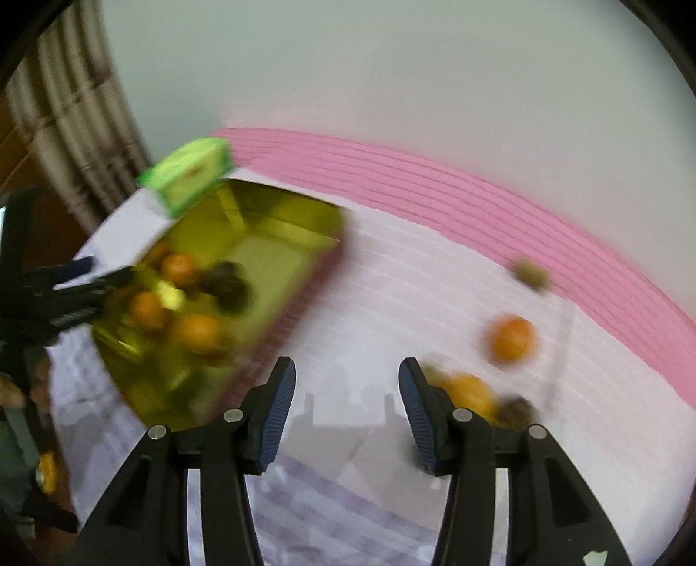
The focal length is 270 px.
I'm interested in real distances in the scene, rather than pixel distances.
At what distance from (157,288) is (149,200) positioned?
0.619ft

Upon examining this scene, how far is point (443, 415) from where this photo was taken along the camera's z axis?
0.249ft

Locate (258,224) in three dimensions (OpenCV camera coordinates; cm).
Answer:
(-10.1, -8.0, 29.2)

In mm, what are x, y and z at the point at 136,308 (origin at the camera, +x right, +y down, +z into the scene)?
(-207, 14, 206)

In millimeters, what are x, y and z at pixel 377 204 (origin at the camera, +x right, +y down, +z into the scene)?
(37, -104, 301)

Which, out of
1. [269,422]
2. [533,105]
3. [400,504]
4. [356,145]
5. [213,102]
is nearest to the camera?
[269,422]

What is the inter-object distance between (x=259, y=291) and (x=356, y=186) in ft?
0.600

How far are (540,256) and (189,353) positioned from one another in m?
0.384

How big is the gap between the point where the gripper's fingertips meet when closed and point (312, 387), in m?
0.077

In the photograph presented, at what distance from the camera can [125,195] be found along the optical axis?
82.9 centimetres

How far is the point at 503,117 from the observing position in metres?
0.239

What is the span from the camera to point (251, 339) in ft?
0.537

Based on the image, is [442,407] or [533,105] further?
[533,105]

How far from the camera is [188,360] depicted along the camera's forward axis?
0.682 ft

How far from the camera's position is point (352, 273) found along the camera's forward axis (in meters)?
0.249

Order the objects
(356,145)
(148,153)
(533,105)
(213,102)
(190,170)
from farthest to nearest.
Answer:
1. (148,153)
2. (213,102)
3. (356,145)
4. (190,170)
5. (533,105)

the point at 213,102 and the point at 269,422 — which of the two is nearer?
the point at 269,422

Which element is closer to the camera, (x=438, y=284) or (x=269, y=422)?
(x=269, y=422)

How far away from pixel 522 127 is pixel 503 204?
111 mm

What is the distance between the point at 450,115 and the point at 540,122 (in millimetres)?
123

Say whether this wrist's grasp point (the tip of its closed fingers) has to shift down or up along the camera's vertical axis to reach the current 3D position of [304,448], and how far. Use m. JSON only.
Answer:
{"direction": "down", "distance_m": 0.074}

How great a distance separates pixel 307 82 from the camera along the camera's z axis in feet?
1.106

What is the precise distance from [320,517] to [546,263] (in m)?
0.331

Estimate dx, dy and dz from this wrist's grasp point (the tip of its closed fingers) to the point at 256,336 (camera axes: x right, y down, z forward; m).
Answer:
(-0.058, -0.009, 0.036)

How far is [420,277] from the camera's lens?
0.243 meters

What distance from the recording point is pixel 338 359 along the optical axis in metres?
0.204

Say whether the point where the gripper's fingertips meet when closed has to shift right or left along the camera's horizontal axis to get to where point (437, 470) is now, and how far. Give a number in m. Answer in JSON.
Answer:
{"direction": "right", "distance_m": 0.026}
